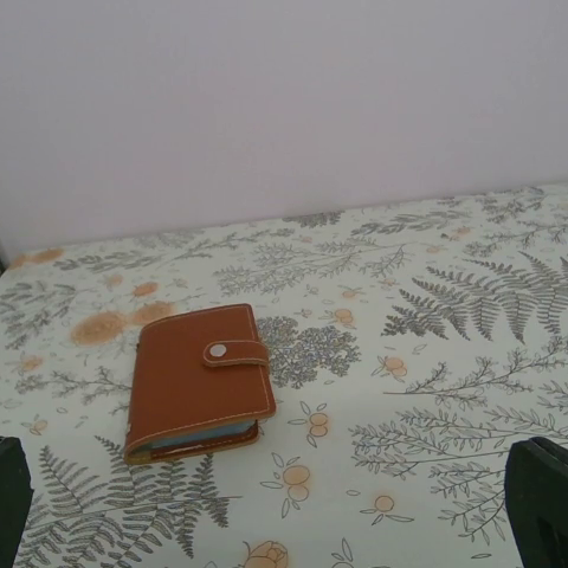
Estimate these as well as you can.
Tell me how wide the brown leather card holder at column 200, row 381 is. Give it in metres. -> Just about 0.079 metres.
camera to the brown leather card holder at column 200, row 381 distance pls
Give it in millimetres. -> Its depth is about 286 millimetres.
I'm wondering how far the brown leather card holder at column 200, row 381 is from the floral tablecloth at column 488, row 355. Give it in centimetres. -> Somewhere around 16.7 centimetres.
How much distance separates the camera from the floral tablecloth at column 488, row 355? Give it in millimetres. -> Roughly 297 millimetres.
